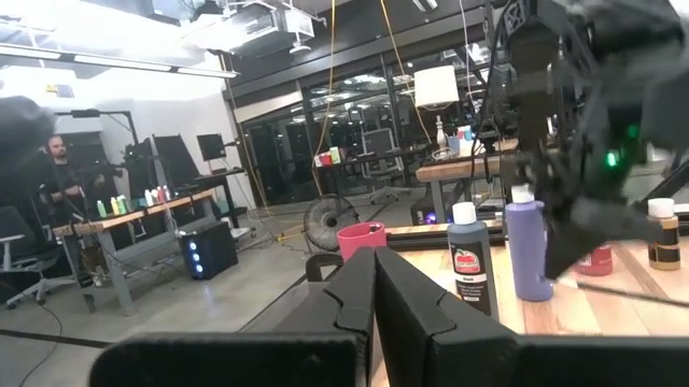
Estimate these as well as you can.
1. Hit the blue bottle at 522,211 sideways toward the farthest side edge of the frame. Which way is that, right or left?
1. right 2. left
2. left
2. If a crop mistakenly cut the blue bottle at 522,211 out of the photo, which half was removed, left or right?
1. left 2. right
2. right
